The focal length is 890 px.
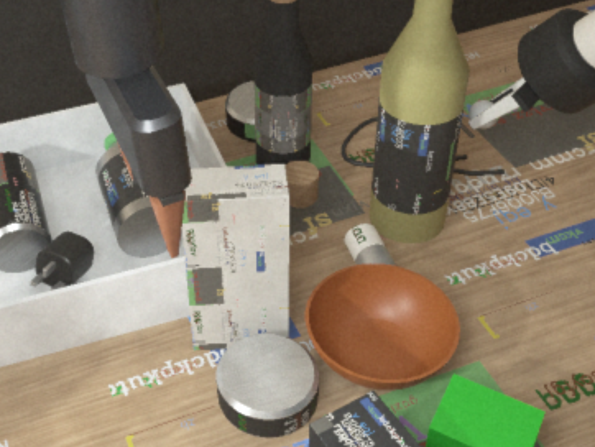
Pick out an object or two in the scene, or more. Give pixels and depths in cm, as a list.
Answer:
- block (484,437): 70.2 cm
- cylinder (303,183): 92.2 cm
- box (237,253): 72.4 cm
- bowl (382,326): 82.9 cm

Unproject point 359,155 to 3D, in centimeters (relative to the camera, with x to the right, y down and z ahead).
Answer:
(6.8, -7.7, 100.6)

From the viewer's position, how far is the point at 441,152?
83.2 cm

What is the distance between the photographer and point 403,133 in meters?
0.82

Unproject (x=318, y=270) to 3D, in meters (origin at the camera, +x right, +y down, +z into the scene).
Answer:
(0.019, 0.045, 0.881)

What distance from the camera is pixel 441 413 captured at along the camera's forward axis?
2.347 feet

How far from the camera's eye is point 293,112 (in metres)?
0.91

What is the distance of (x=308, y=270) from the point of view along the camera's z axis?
2.889 ft

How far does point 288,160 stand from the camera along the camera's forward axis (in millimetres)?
952

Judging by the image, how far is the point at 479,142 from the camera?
1.02 m

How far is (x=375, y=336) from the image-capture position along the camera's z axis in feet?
2.69
